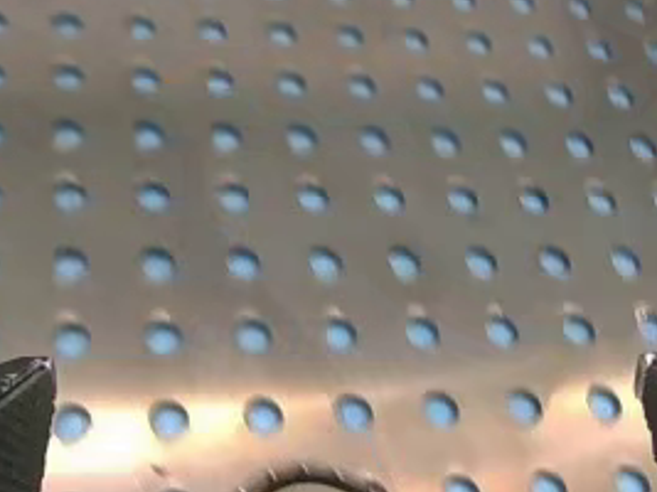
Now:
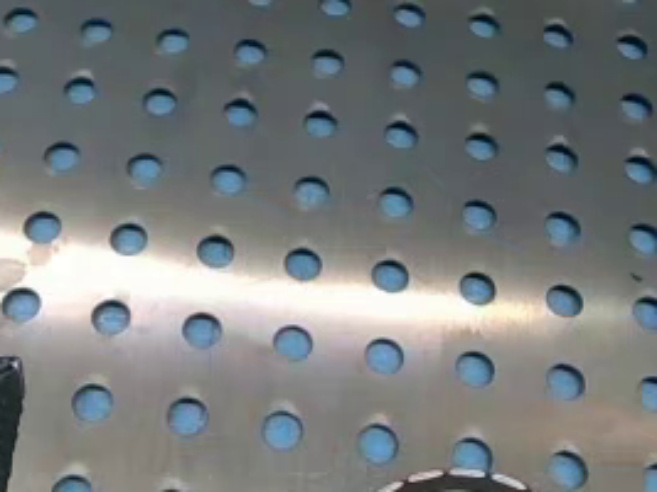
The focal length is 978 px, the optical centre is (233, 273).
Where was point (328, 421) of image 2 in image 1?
out of view
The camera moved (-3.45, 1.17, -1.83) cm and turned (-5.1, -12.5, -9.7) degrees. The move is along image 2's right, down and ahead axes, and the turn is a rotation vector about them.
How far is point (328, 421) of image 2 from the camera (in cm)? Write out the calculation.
Match in image 1: out of view, so can't triangulate
Depth by eye ≈ 20.7 cm
